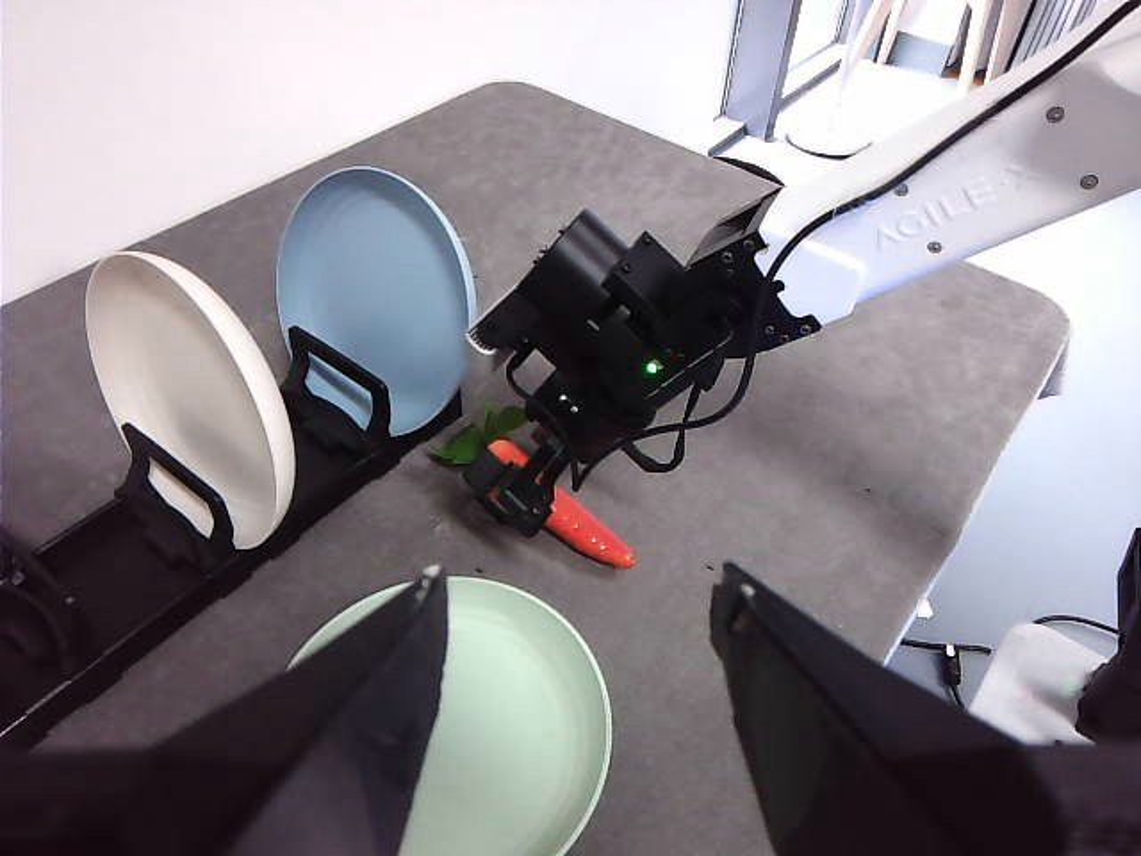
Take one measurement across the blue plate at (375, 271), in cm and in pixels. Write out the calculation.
Actual size ~ 18.3 cm
Opposite edges: (296, 207), (464, 367)
Size in the image = sqrt((464 - 296)**2 + (367 - 207)**2) = 232 px
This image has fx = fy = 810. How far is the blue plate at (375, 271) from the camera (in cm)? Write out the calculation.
Distance = focal length * actual size / size in the image = 810 * 18.3 / 232 = 63.9 cm
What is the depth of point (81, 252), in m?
0.79
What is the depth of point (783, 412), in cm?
69.9
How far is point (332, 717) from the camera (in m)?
0.08
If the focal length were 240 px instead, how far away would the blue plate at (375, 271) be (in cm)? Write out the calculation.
Distance = focal length * actual size / size in the image = 240 * 18.3 / 232 = 18.9 cm
